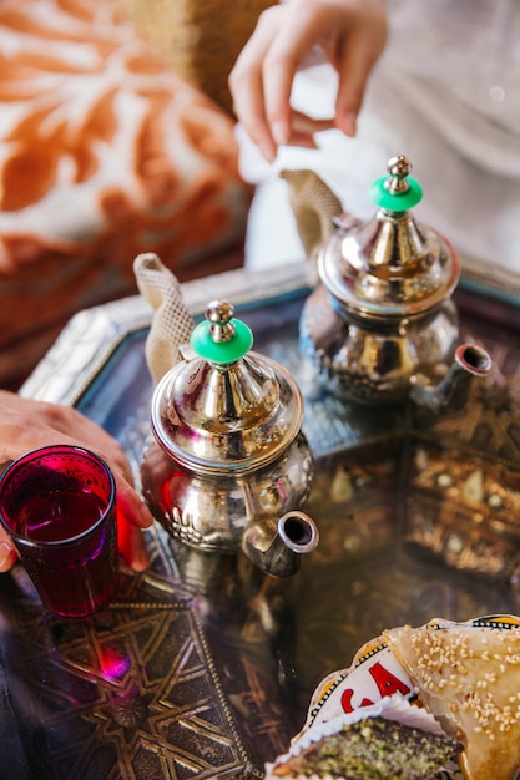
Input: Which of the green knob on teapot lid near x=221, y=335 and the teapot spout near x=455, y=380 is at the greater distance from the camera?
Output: The teapot spout
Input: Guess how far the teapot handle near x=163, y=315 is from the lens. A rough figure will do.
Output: Approx. 800 millimeters
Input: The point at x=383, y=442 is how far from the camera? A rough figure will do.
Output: Approx. 908 millimeters
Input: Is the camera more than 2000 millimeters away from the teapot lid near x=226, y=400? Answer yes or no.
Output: No
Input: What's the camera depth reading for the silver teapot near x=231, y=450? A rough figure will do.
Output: Approx. 718 millimeters
